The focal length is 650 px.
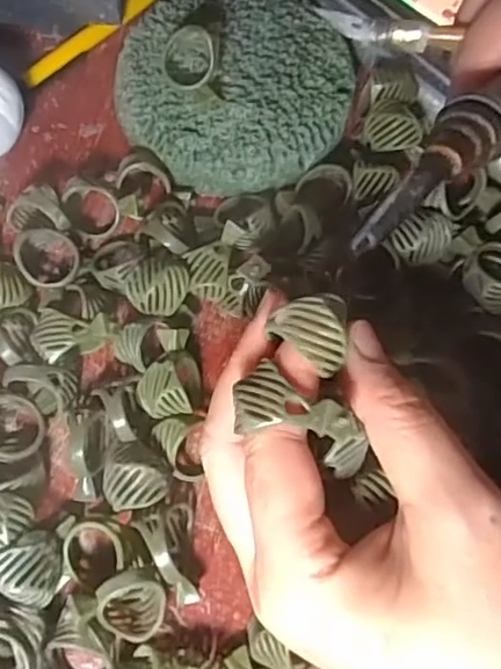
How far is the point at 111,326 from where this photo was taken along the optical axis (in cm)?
24.0

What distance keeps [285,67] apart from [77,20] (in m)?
0.101

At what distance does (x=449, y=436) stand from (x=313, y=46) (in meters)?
0.185

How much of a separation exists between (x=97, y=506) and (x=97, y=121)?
0.170 m

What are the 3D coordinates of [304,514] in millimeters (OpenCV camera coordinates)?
(12, 46, 180)

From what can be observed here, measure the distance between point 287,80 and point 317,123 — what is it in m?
0.023

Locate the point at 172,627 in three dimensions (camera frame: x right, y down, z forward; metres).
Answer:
(-0.031, 0.105, 0.245)

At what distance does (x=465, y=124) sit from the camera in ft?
0.640

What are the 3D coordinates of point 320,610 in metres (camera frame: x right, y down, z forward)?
(0.015, 0.067, 0.172)

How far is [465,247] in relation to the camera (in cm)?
27.4

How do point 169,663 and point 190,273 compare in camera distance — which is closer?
point 169,663

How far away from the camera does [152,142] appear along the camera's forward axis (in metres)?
0.269

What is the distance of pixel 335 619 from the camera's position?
17.2 cm

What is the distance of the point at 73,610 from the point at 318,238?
16.1 centimetres

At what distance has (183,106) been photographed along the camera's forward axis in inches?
10.55

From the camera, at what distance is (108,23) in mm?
285

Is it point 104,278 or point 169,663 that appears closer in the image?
point 169,663

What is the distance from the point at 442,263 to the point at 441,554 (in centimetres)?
14.3

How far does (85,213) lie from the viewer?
0.276 m
